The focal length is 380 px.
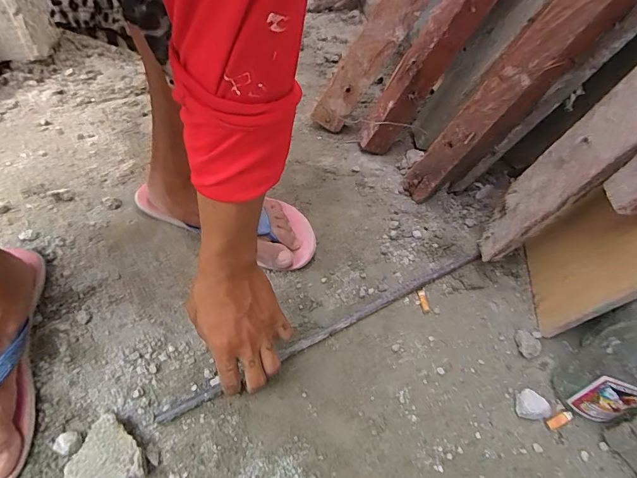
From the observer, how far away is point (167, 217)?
1.773ft

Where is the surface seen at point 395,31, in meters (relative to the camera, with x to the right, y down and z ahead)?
(0.117, -0.317, 0.587)

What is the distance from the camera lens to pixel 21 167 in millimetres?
590

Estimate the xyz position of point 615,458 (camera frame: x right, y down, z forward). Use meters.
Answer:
(0.304, 0.224, 0.392)

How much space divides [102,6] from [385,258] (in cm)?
41.9

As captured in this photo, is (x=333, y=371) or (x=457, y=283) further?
(x=457, y=283)

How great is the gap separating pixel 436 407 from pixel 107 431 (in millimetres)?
323

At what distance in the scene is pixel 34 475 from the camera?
13.35 inches

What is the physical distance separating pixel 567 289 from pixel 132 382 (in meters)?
0.511

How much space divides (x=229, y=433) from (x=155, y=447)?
68mm

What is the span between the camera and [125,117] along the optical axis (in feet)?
2.276

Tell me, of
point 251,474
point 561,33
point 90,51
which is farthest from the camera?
point 90,51

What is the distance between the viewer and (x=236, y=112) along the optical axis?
0.226 m

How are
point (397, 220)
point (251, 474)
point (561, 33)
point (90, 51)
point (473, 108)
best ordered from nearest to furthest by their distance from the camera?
1. point (251, 474)
2. point (561, 33)
3. point (473, 108)
4. point (397, 220)
5. point (90, 51)

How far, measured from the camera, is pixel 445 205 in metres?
0.611

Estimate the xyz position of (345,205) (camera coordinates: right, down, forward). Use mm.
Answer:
(42, -52, 591)

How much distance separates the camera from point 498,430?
401 millimetres

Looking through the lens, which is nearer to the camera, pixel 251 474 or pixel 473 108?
pixel 251 474

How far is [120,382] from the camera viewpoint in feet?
1.300

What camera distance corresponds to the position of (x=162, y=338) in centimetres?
43.0

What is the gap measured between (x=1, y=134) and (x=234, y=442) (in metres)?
0.628

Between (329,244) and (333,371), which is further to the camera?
(329,244)

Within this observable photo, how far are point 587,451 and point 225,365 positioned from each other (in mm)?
381
